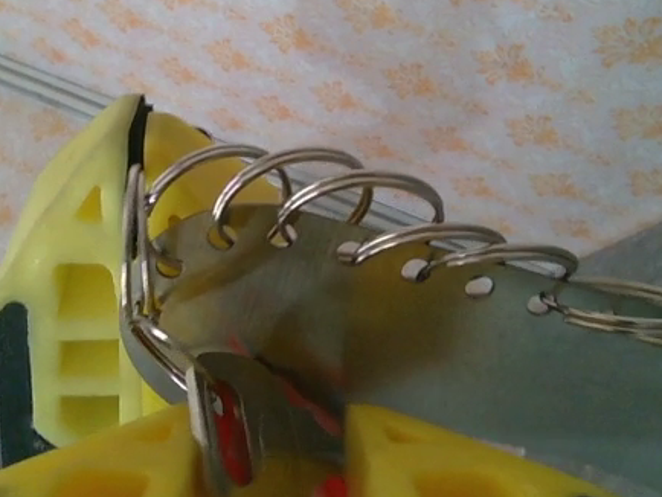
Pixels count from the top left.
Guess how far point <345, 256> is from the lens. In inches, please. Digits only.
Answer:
4.2
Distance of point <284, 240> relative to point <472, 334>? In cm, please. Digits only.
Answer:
3.9
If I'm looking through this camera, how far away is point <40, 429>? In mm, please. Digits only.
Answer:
103
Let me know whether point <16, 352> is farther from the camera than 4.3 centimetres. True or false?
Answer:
True
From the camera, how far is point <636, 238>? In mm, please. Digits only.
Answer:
642
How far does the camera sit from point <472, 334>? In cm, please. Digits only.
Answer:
11.2
